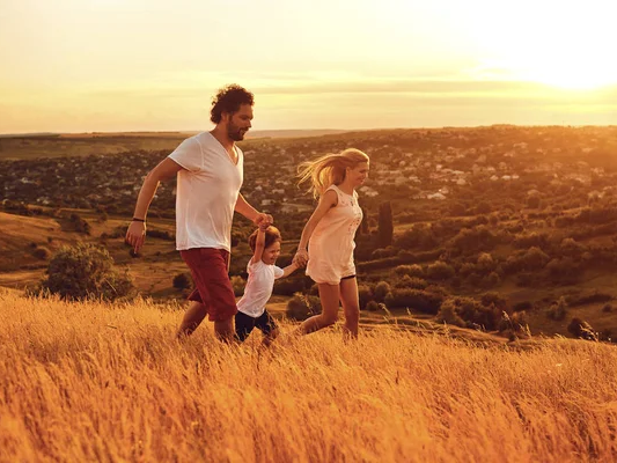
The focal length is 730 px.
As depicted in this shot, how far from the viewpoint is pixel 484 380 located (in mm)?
4941

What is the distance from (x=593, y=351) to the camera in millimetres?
6906

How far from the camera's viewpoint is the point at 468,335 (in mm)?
13782

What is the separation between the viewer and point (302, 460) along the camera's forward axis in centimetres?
317

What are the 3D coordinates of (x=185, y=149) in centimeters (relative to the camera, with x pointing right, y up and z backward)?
(-89, 60, -531)

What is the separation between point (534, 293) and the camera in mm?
30855

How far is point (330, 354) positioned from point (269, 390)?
4.67 feet

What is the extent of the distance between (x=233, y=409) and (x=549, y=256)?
108 ft

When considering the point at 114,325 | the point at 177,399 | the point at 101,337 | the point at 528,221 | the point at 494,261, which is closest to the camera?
the point at 177,399

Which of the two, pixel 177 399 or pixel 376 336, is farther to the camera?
pixel 376 336

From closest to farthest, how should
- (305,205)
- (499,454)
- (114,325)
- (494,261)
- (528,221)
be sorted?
(499,454) → (114,325) → (494,261) → (528,221) → (305,205)

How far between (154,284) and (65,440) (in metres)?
31.5

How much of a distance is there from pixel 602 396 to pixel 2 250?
42.1m

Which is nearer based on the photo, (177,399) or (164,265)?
(177,399)

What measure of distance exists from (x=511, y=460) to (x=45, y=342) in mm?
3815

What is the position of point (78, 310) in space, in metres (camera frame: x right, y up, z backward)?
(-2.62, -0.90, -8.30)

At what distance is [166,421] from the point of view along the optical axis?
3703mm

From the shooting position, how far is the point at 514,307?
2853 centimetres

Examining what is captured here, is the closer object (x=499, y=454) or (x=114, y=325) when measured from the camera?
(x=499, y=454)

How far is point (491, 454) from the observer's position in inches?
127

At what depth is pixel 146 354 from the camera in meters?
5.11

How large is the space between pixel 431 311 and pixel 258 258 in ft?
72.9

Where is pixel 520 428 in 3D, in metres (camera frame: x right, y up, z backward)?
(1.09, -1.02, -3.73)
